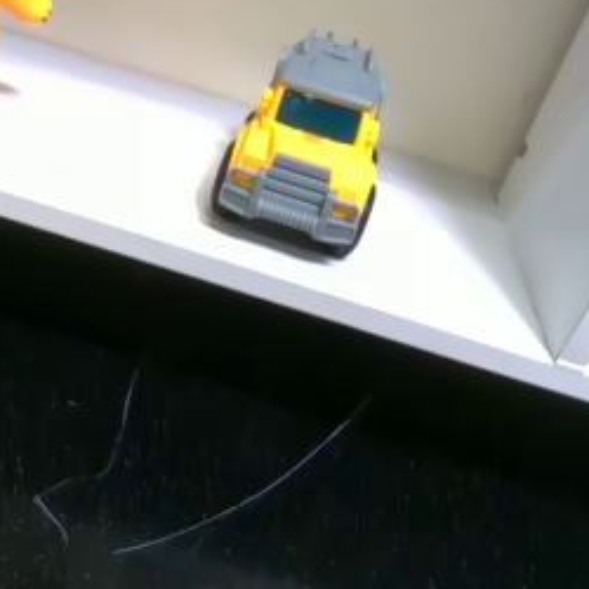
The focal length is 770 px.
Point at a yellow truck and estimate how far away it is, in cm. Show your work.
Location: (298, 177)
Edge pixels: (251, 117), (376, 159)
Size in the image = sqrt((376 - 251)^2 + (159 - 117)^2) = 132 px
True size: about 5.2 cm
Depth = focal length * true size / size in the image = 770 * 5.2 / 132 = 30.3 cm
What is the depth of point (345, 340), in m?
0.45
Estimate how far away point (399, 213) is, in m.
0.38
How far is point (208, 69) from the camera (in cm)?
44.8
